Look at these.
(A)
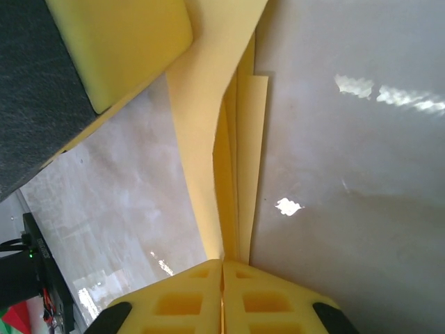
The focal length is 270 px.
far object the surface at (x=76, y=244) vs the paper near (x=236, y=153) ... the surface at (x=76, y=244)
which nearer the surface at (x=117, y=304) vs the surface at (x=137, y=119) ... the surface at (x=117, y=304)
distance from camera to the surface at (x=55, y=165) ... 10 inches
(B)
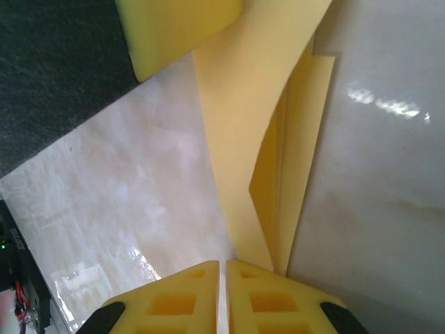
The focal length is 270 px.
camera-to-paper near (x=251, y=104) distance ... 3 inches
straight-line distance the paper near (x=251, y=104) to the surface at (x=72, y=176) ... 6 inches
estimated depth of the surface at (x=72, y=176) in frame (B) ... 7 inches
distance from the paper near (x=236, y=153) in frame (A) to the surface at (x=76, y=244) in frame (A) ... 9 inches
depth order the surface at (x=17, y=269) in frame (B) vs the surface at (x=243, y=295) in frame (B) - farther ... the surface at (x=17, y=269) in frame (B)
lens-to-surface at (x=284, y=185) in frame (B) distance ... 3 inches
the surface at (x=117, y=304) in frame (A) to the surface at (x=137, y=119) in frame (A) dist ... 3 inches
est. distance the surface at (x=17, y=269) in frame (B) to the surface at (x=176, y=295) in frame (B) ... 14 inches
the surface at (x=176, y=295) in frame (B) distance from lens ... 3 inches
